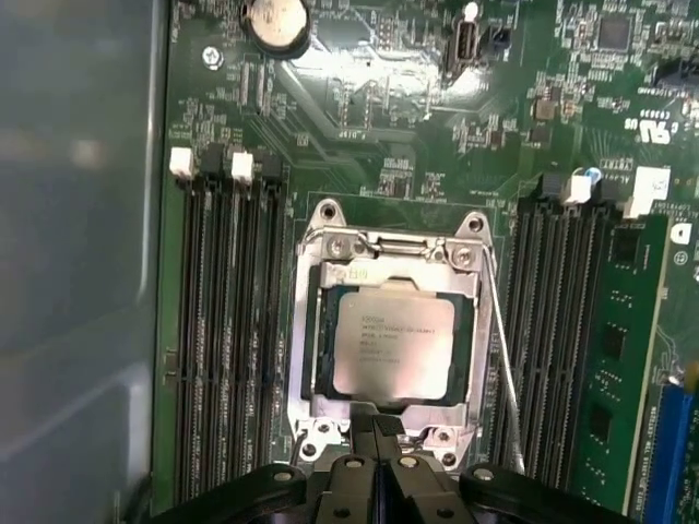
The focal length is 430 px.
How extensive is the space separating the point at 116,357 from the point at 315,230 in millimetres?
81

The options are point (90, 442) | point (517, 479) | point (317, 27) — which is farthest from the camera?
point (317, 27)

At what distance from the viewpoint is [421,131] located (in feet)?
0.533

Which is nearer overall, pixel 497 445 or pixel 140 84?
pixel 140 84

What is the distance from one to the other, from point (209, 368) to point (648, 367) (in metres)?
0.154

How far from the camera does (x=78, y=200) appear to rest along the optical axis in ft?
0.383

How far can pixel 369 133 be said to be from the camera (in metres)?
0.162

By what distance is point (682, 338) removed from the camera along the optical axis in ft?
0.564

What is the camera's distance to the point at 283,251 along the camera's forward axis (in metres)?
0.165

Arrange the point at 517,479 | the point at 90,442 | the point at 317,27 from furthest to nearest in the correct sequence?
the point at 317,27, the point at 90,442, the point at 517,479

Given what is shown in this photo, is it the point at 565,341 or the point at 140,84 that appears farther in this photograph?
the point at 565,341

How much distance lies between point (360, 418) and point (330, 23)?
0.476 ft

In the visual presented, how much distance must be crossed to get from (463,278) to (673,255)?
0.282ft

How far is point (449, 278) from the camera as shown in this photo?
0.161 metres

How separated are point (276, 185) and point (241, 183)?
1.2cm

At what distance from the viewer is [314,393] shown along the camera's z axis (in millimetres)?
167

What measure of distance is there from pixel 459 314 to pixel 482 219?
3.7 cm

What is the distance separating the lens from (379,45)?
159mm

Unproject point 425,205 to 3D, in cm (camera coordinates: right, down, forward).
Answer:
(3.0, -2.4, 16.5)

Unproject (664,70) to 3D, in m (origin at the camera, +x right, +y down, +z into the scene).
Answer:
(0.120, -0.075, 0.161)

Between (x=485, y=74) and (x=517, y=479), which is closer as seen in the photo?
(x=517, y=479)

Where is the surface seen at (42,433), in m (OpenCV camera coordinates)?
(-0.079, 0.043, 0.110)

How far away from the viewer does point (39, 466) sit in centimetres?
11.1
